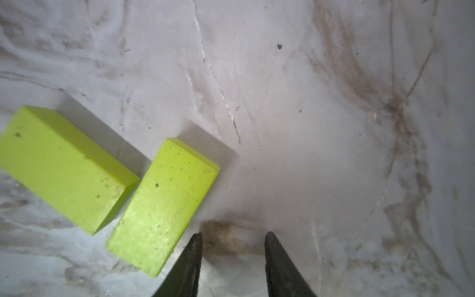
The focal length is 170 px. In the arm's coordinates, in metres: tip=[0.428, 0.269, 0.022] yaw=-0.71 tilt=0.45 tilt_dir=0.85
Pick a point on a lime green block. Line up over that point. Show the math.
Lime green block: at (50, 156)
Going straight down, the gripper lands at: (235, 240)
Gap right in the image ≈ -0.087 m
Gap up in the image ≈ 0.046 m
Image right, in the arm's axes = (cos(yaw), sin(yaw)) = (cos(-0.71), sin(-0.71)) = (0.758, -0.652)
Image up, in the arm's axes = (-sin(yaw), cos(yaw)) = (0.652, 0.758)
Move = gap right × image right + gap up × image up = -0.087 × (0.758, -0.652) + 0.046 × (0.652, 0.758) = (-0.036, 0.092) m
New position = tip + move = (0.428, 0.269) + (-0.036, 0.092) = (0.392, 0.361) m
Distance to move = √((-0.036)² + 0.092²) = 0.099 m
Lined up already (within 0.02 m)? 0.099 ≥ 0.02, so no
